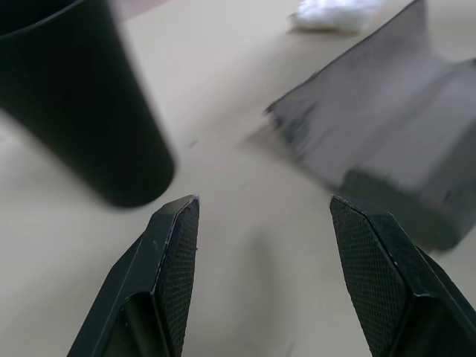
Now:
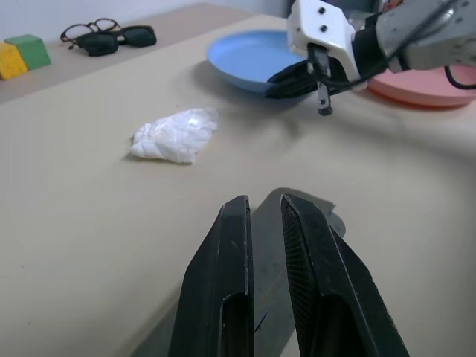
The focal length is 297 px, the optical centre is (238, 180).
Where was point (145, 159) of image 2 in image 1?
[313, 30]
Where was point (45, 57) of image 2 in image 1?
out of view
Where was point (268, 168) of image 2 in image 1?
[463, 24]
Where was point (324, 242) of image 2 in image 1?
on the gripper
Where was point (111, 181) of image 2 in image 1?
[282, 50]
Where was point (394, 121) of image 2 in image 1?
out of view
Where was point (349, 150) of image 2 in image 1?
out of view
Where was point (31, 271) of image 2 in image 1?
[230, 116]
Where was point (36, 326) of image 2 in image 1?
[246, 152]
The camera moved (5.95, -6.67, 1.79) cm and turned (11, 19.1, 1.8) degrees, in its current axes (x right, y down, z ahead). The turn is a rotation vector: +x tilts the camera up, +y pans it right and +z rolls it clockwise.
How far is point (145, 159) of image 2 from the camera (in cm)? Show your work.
Match in image 1: (313, 30)
Lens distortion: small
Without the rotation = (313, 30) rotated by (-11, -19.1, -1.8) degrees = (207, 98)
Disparity in x = 207 - 145 = 62 px
Pixels from centre = 207 - 238 = -31 px
Depth = (focal length × move right - pixels from centre × move ahead) / disparity = (297 × 5.95 - (-31) × 1.79) / 62 = (1767.15 - (-55.49)) / 62 = 1822.64 / 62 = 29.4 cm
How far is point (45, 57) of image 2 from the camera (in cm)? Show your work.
Match in image 1: out of view, so can't triangulate
Depth ≈ 47.3 cm
